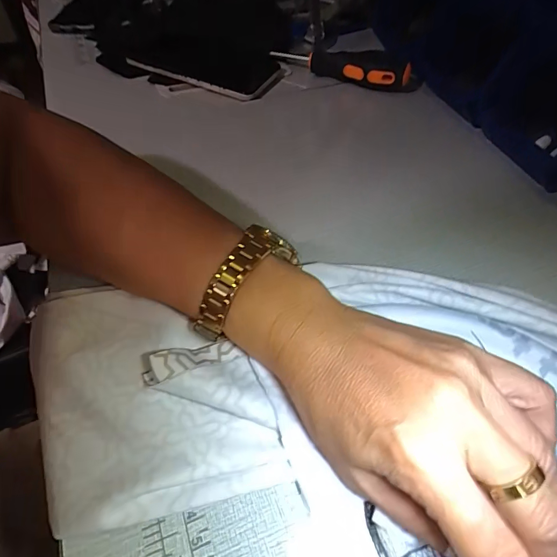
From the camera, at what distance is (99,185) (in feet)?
0.693

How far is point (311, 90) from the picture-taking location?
43.5cm

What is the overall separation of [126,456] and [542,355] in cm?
20.8

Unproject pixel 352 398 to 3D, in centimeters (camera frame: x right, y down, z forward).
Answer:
(2.9, 4.8, 14.9)

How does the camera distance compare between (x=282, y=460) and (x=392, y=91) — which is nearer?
(x=282, y=460)

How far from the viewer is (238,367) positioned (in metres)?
0.196

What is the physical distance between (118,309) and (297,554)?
0.154 m

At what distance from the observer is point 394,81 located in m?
0.375

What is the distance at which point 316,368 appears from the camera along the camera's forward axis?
16.4cm

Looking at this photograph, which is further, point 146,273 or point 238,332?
point 146,273

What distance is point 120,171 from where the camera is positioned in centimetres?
22.2

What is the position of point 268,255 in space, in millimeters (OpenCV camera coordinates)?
(-5, -12, 191)

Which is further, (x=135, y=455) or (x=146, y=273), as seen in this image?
(x=146, y=273)

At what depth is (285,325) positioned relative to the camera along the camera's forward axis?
0.176 meters

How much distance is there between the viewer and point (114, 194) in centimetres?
21.3

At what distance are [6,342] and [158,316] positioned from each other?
0.431 meters

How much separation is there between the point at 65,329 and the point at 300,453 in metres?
0.145

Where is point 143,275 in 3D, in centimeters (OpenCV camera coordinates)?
(-7.8, -0.2, 21.5)

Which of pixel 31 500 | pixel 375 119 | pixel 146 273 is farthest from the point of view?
pixel 375 119

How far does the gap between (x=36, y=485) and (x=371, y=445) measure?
0.287m

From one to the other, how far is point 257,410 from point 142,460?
0.055 m

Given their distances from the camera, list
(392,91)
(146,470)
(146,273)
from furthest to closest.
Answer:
(392,91) > (146,273) > (146,470)

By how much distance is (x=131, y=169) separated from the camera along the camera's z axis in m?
0.224
